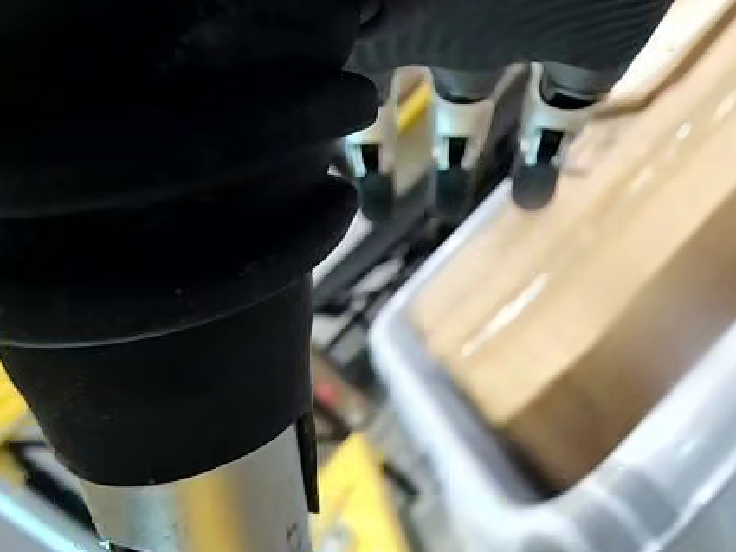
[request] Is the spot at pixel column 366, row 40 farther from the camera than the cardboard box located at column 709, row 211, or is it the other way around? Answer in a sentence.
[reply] Comparing how far the spot at pixel column 366, row 40 and the cardboard box located at column 709, row 211 are from the camera, the farther is the cardboard box located at column 709, row 211.
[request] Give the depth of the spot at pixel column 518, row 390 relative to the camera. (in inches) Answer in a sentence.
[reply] The z-distance from the camera to the spot at pixel column 518, row 390 is 9.1 inches.
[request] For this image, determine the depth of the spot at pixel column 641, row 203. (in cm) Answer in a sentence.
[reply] The spot at pixel column 641, row 203 lies at roughly 27.1 centimeters from the camera.
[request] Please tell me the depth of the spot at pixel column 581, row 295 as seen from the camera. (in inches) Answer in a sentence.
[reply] The spot at pixel column 581, row 295 appears at a camera distance of 9.7 inches.
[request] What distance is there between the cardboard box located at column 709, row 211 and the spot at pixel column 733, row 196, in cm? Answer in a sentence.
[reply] A string stretched from the cardboard box located at column 709, row 211 to the spot at pixel column 733, row 196 would measure 1.2 centimeters.
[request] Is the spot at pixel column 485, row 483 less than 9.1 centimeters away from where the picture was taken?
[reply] No.
